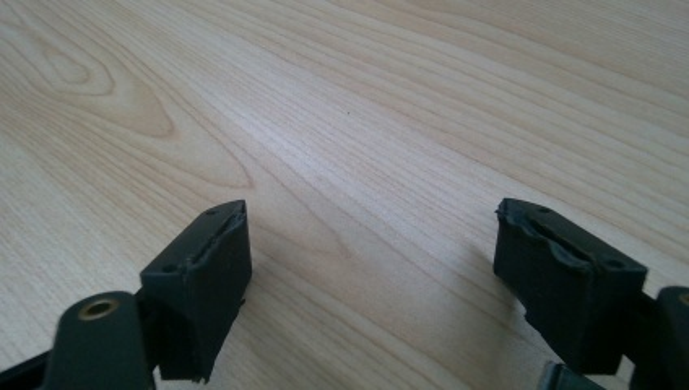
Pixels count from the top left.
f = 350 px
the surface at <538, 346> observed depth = 3.9 inches
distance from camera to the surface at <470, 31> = 6.5 inches
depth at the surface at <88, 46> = 6.2 inches
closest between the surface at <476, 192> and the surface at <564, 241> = the surface at <564, 241>
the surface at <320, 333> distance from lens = 3.9 inches
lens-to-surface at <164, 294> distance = 2.4 inches
